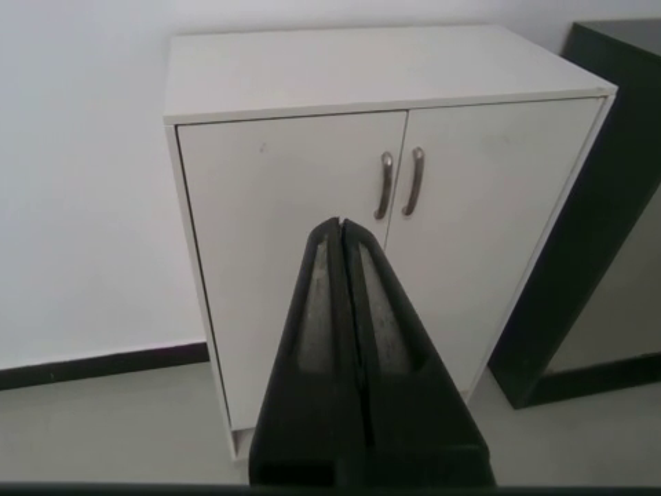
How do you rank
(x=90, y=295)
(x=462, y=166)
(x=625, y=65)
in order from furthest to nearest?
(x=90, y=295)
(x=625, y=65)
(x=462, y=166)

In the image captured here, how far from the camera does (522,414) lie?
3.577 feet

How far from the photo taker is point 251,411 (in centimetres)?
78.9

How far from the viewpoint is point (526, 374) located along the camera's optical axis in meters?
1.01

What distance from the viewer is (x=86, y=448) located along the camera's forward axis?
3.052ft

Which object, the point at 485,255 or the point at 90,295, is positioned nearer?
the point at 485,255

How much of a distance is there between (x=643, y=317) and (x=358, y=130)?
0.80 m

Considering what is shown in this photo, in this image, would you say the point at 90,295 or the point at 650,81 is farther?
the point at 90,295

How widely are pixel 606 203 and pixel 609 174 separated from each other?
4.6cm

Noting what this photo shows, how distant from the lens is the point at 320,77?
0.51 metres

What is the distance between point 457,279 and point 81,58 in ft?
2.09

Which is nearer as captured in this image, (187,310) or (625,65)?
(625,65)

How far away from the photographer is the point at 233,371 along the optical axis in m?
0.69

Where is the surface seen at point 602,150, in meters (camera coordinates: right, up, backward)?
(0.437, 0.156, -0.750)

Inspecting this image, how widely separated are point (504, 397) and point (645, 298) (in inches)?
15.27

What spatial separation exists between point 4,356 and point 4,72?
641mm

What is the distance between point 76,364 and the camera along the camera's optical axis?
0.99m

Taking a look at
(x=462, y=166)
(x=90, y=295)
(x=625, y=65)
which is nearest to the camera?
(x=462, y=166)

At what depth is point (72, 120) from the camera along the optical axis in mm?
670

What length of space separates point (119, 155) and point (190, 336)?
1.598 feet

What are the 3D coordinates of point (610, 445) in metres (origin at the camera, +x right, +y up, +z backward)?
(0.642, -0.455, -1.062)

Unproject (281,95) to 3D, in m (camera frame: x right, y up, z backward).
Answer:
(-0.051, 0.157, -0.464)

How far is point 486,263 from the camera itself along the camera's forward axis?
2.279 feet
